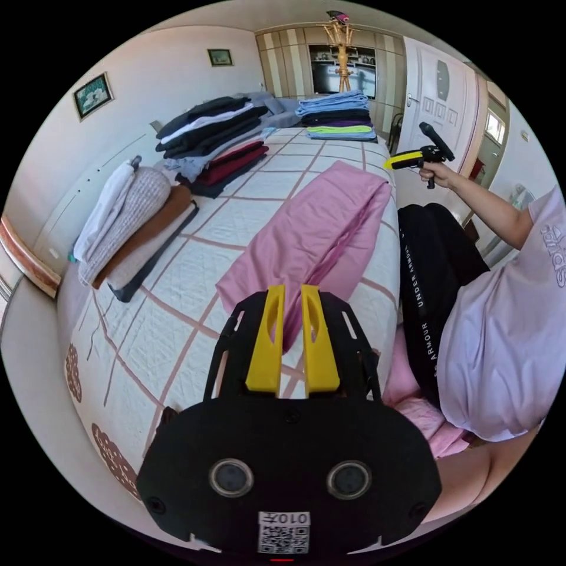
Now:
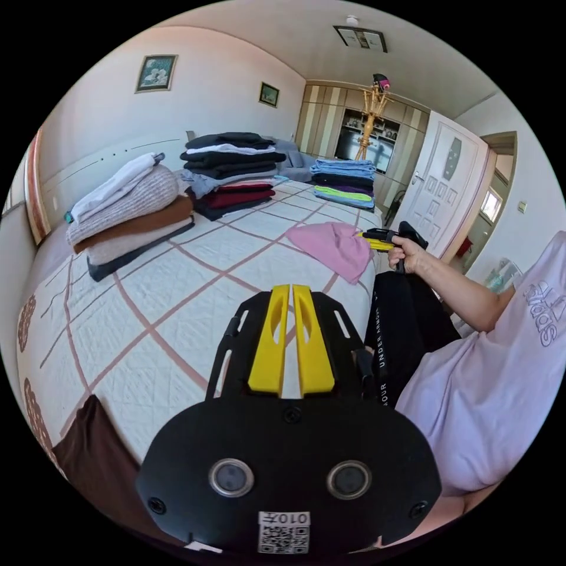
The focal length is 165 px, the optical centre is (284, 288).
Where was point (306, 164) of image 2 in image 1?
[287, 108]
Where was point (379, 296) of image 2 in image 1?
[406, 233]
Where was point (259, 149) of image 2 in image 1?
[236, 110]
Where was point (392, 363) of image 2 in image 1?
[430, 300]
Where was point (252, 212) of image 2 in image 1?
[252, 175]
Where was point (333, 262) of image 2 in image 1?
[354, 207]
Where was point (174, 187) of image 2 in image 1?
[164, 181]
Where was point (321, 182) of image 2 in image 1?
[312, 123]
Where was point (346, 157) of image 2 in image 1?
[329, 90]
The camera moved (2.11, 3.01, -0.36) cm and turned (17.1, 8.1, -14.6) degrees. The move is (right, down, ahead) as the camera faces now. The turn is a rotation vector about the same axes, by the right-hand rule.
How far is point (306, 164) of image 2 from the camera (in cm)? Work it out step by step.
Same point in image 1: (287, 108)
Lens distortion: too large to triangulate
Estimated depth ≈ 309.4 cm
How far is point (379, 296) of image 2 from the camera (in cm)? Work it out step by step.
Same point in image 1: (406, 233)
Lens distortion: too large to triangulate
Estimated depth ≈ 52.5 cm
